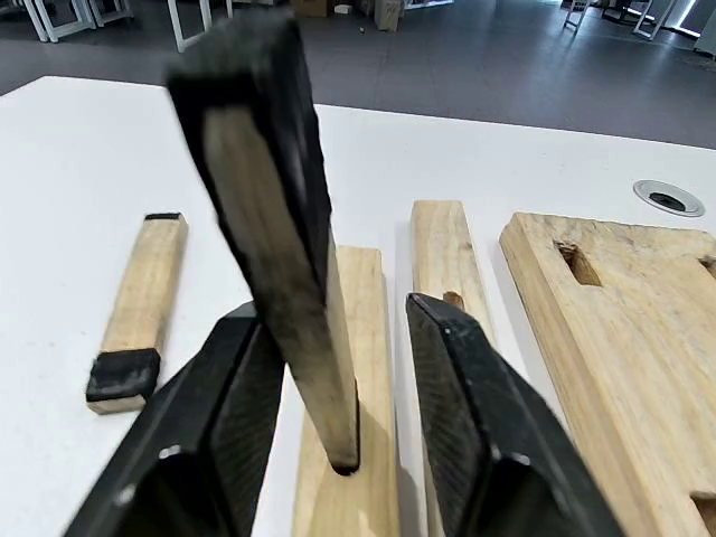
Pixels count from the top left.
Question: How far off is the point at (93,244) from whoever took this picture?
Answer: ~22.3 cm

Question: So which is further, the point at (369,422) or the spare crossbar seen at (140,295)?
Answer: The spare crossbar seen at (140,295)

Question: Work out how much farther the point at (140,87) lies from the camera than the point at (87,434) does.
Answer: ~27.5 cm

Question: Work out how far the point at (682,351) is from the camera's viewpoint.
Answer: ~16.1 cm

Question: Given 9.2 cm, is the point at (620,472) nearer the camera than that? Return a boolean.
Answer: False

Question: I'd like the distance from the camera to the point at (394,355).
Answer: ~18.0 cm

